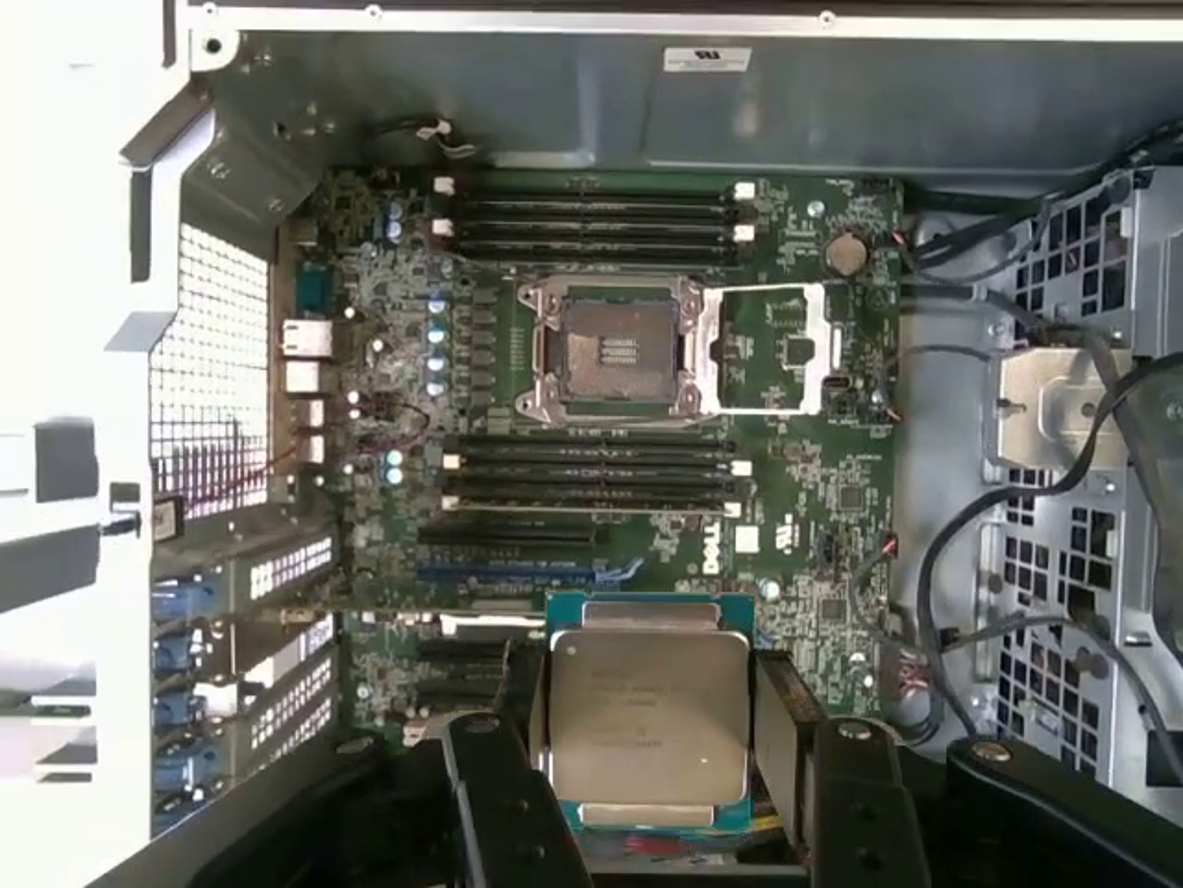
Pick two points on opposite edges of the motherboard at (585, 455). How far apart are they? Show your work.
Actual size ~ 29.0 cm
Endpoints: (328, 455), (891, 455)
Size in the image = 891 - 328 = 563 px
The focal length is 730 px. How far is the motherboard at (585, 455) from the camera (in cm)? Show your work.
Distance from the camera = focal length * actual size / size in the image = 730 * 29.0 / 563 = 37.6 cm
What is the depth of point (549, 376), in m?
0.374
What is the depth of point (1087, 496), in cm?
32.0
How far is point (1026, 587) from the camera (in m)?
0.365
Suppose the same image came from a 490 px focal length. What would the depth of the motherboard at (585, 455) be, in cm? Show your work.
Distance from the camera = focal length * actual size / size in the image = 490 * 29.0 / 563 = 25.2 cm
